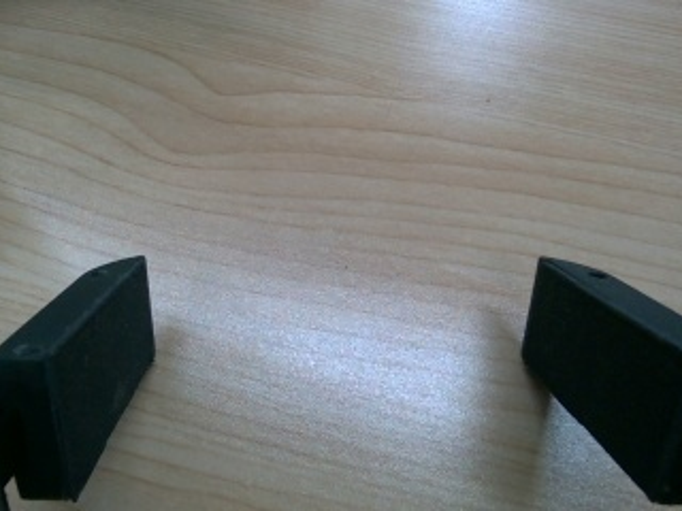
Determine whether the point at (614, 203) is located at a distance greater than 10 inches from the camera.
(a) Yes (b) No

(b) No

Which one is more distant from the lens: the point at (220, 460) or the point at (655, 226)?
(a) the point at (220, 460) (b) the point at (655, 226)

(b) the point at (655, 226)

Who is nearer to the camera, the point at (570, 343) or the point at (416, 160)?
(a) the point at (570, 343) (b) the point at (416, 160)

(a) the point at (570, 343)

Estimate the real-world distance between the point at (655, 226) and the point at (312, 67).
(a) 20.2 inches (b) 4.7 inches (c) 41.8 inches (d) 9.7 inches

(b) 4.7 inches

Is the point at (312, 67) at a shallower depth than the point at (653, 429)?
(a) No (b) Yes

(a) No

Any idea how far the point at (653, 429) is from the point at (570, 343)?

0.7 inches

